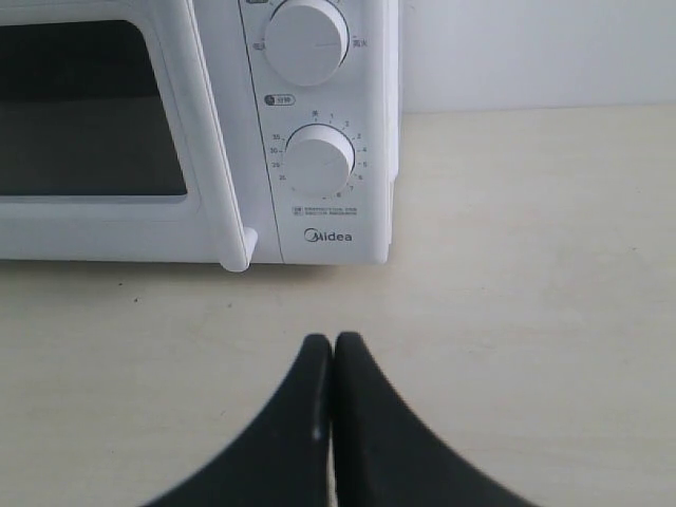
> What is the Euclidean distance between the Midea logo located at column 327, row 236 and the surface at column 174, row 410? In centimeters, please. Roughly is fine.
15
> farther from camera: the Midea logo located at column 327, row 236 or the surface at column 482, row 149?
surface at column 482, row 149
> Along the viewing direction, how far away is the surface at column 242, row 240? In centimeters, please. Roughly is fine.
36
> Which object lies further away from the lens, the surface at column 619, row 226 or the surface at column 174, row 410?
surface at column 619, row 226
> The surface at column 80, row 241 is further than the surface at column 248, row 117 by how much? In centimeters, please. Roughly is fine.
7
